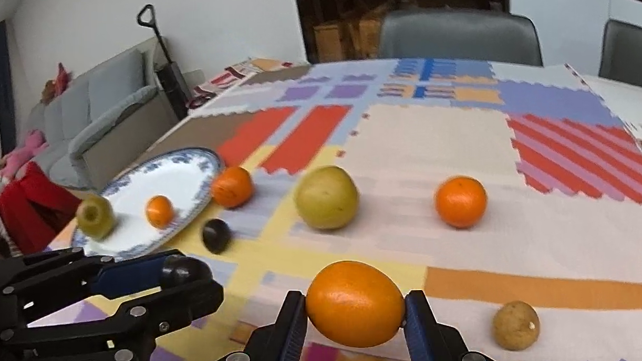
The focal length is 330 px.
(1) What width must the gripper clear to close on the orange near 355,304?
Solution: 3.6 centimeters
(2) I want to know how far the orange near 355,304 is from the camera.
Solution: 10.3 centimeters
